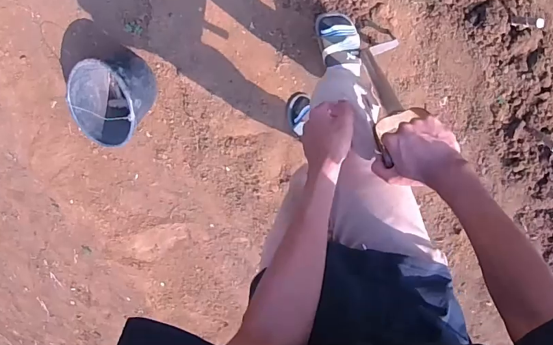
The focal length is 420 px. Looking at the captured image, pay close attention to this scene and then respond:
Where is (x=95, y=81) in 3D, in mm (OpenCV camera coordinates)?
(-697, -316, 1473)

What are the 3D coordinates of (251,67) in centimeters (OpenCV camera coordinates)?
(-8.0, -32.5, 128.9)

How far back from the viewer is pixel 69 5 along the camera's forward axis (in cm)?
140.6

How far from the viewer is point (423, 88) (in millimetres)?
1269

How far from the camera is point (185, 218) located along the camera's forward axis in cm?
181.5

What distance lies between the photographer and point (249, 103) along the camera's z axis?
133.5 cm

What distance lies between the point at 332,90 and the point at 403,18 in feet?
2.234

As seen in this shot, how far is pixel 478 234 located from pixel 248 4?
1036 mm

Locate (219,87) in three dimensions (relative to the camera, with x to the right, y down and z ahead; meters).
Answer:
(-0.184, -0.266, 1.306)

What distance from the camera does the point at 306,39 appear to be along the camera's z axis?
1.238m

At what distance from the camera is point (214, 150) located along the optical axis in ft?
4.913

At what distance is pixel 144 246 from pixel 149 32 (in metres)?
0.974

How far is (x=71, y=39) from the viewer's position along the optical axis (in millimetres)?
1478

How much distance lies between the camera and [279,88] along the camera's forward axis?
1315mm

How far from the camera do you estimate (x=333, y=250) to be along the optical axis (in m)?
0.567

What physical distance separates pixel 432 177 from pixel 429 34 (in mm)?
858
